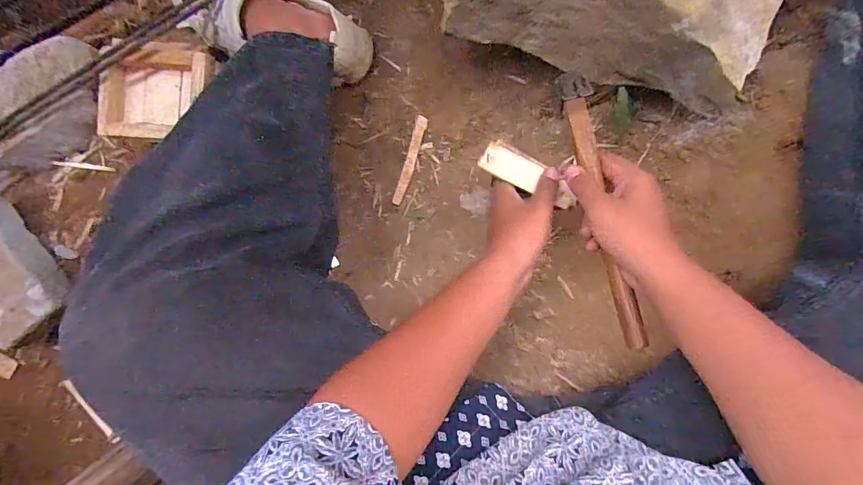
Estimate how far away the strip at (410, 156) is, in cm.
59.4
